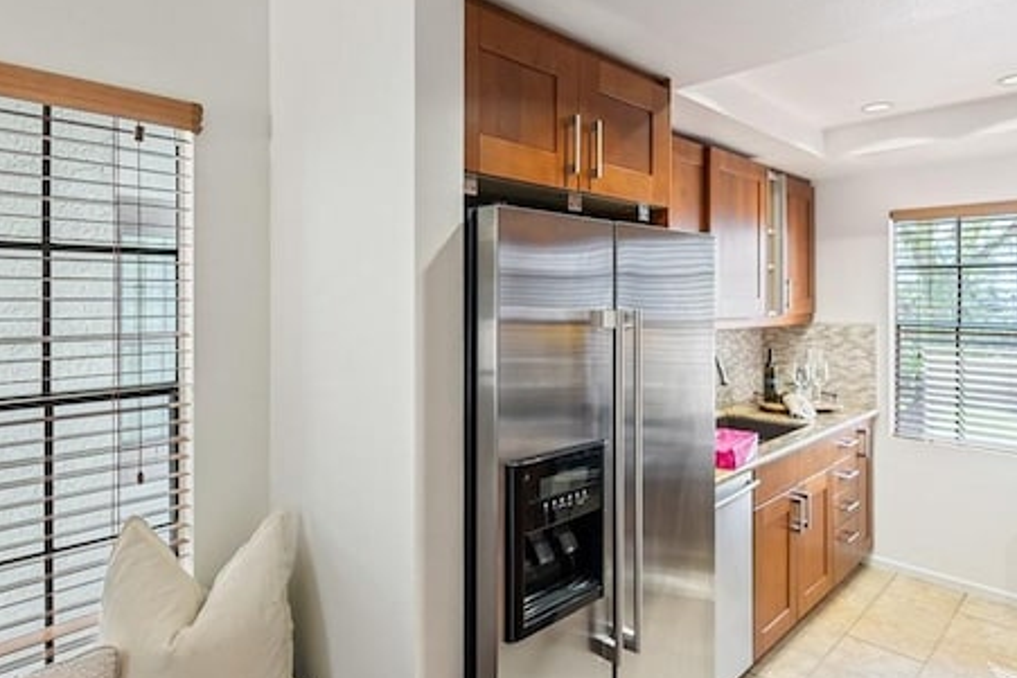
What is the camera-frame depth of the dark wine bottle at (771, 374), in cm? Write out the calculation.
Edges: (771, 347), (771, 403)
Actual span parallel to the image plane ≈ 35.5 cm
Apparent span = 403 − 347 = 56 px
Focal length ≈ 670 px
Depth = focal length × actual span / apparent span = 670 × 35.5 / 56 = 424.7 cm
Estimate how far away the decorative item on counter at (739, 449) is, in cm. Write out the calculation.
Edges: (714, 447), (757, 447)
Actual span parallel to the image plane ≈ 16.7 cm
Apparent span = 757 − 714 = 43 px
Depth = focal length × actual span / apparent span = 670 × 16.7 / 43 = 260.2 cm
